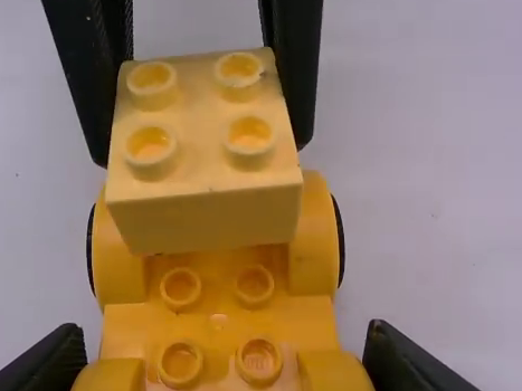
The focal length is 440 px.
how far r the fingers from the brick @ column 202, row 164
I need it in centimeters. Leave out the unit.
4.4
